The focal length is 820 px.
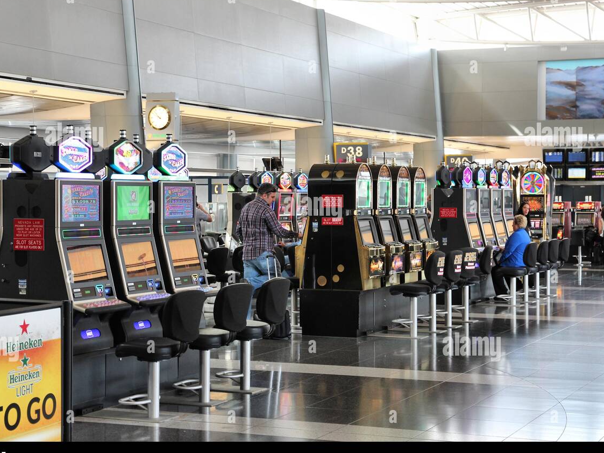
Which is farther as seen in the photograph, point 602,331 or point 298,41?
point 298,41

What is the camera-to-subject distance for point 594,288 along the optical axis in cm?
1495

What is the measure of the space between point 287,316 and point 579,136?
18.4 metres

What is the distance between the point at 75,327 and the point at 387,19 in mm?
19626

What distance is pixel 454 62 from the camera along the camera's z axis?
2580 centimetres

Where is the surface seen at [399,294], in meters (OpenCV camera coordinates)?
(1.28, 0.89, 10.67)

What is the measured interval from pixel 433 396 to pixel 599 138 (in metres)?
21.3

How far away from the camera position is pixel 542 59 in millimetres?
24925

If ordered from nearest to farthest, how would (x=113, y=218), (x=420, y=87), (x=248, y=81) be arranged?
1. (x=113, y=218)
2. (x=248, y=81)
3. (x=420, y=87)

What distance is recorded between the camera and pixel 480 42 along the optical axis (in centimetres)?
2644

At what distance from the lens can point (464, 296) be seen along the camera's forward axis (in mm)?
10498

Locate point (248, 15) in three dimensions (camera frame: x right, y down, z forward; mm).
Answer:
(-1119, -4428, 17299)

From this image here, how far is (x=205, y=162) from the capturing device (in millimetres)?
28314

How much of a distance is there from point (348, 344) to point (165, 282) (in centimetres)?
289

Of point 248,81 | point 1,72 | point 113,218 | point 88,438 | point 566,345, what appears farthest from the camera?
point 248,81

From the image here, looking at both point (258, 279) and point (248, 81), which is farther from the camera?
point (248, 81)

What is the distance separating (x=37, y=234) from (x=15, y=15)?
7.12 metres

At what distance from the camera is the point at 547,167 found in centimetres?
1967

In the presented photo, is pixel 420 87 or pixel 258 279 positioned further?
pixel 420 87

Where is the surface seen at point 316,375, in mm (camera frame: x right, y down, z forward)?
(131, 1346, 7411)

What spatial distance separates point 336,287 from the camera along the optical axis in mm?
9740

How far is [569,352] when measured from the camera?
845 centimetres
